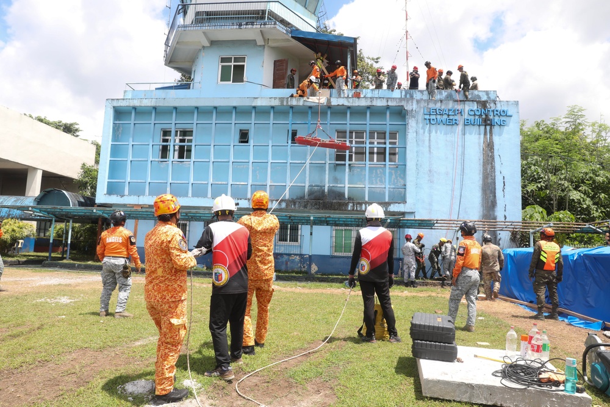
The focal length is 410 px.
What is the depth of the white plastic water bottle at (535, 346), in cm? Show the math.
Endpoints: (537, 330), (536, 359)
Physical size ≈ 32.2 cm
Size in the image = √((537 − 536)² + (359 − 330)²) = 29 px
Depth = focal length × physical size / size in the image = 410 × 32.2 / 29 = 455.2 cm
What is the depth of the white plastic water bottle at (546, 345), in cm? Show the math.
Endpoints: (545, 329), (544, 360)
Physical size ≈ 35.5 cm
Size in the image = √((545 − 544)² + (360 − 329)²) = 31 px
Depth = focal length × physical size / size in the image = 410 × 35.5 / 31 = 469.5 cm
